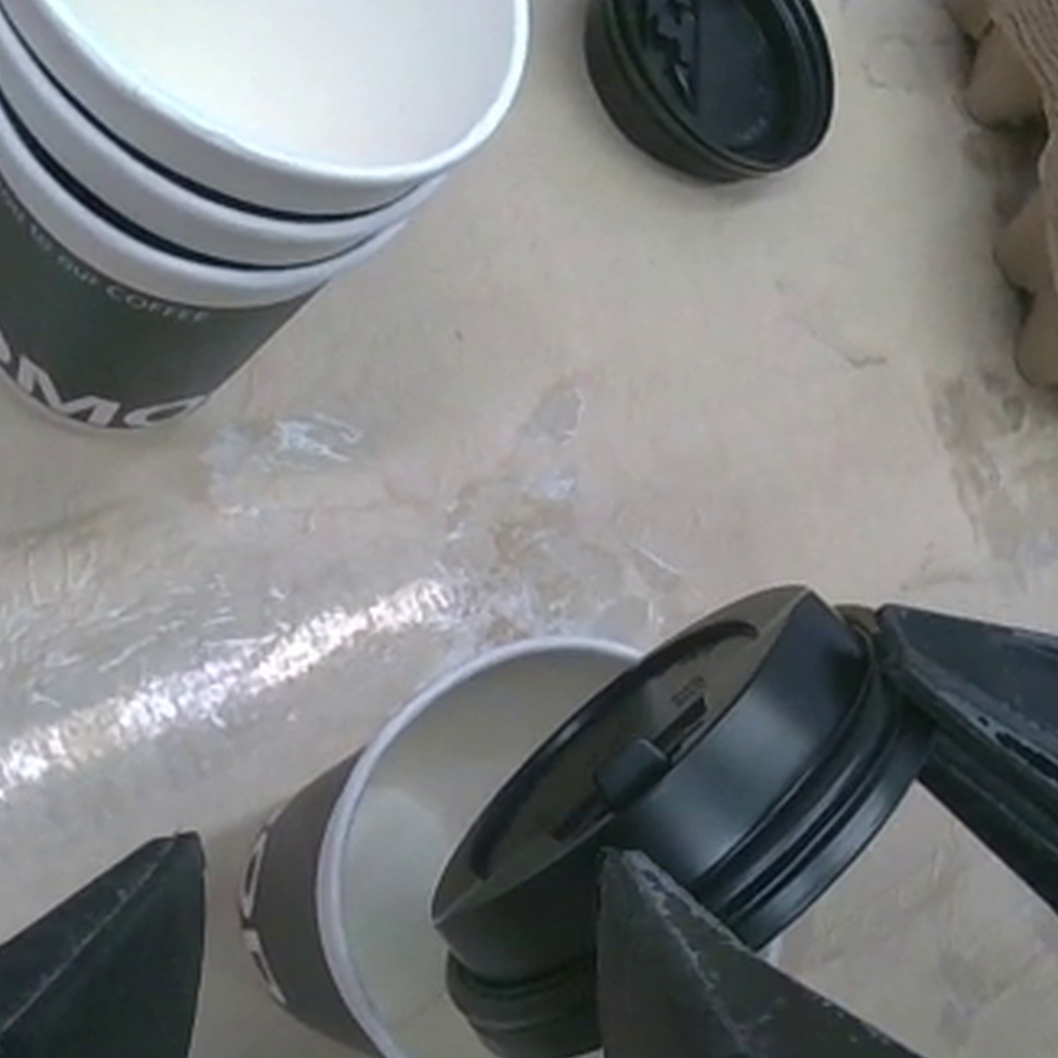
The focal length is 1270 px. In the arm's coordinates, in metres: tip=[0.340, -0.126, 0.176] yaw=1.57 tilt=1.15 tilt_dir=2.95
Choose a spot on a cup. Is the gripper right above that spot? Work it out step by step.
Cup: at (115, 332)
Spot straight below the gripper: (144, 946)
Offset right in the image ≈ -0.027 m
Offset up in the image ≈ 0.113 m
Image right, in the arm's axes = (cos(yaw), sin(yaw)) = (cos(1.57), sin(1.57)) = (0.001, 1.000)
Image up, in the arm's axes = (-sin(yaw), cos(yaw)) = (-1.000, 0.001)
Move = offset right · image right + offset up · image up = -0.027 · (0.001, 1.000) + 0.113 · (-1.000, 0.001) = (-0.113, -0.027) m
Target = tip + move = (0.340, -0.126) + (-0.113, -0.027) = (0.227, -0.153) m
Distance to move = √((-0.113)² + (-0.027)²) = 0.116 m
Lined up (within 0.02 m)? 0.116 ≥ 0.02, so no
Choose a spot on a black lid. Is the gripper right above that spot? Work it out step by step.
Black lid: at (709, 40)
Spot straight below the gripper: (144, 946)
Offset right in the image ≈ 0.162 m
Offset up in the image ≈ 0.298 m
Image right, in the arm's axes = (cos(yaw), sin(yaw)) = (cos(1.57), sin(1.57)) = (0.001, 1.000)
Image up, in the arm's axes = (-sin(yaw), cos(yaw)) = (-1.000, 0.001)
Move = offset right · image right + offset up · image up = 0.162 · (0.001, 1.000) + 0.298 · (-1.000, 0.001) = (-0.298, 0.162) m
Target = tip + move = (0.340, -0.126) + (-0.298, 0.162) = (0.042, 0.036) m
Distance to move = √((-0.298)² + 0.162²) = 0.339 m
Lined up (within 0.02 m)? 0.339 ≥ 0.02, so no
